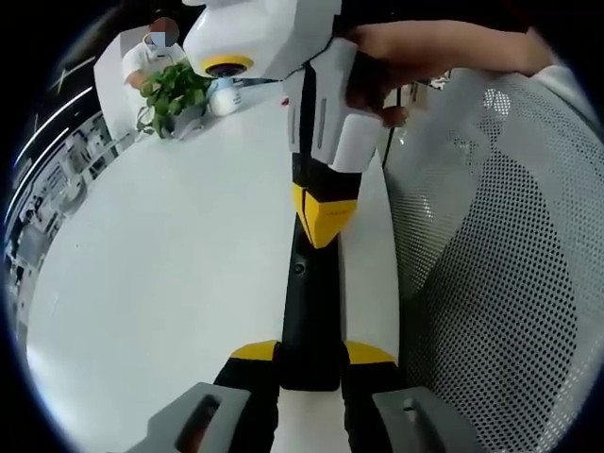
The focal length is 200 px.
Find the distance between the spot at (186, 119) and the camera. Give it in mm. About 382 millimetres
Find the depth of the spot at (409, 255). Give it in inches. About 6.6 inches
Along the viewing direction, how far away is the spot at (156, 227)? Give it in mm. About 205 millimetres
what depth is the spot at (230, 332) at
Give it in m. About 0.131 metres
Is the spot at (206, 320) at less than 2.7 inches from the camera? No
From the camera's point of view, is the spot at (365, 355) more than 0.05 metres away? Yes
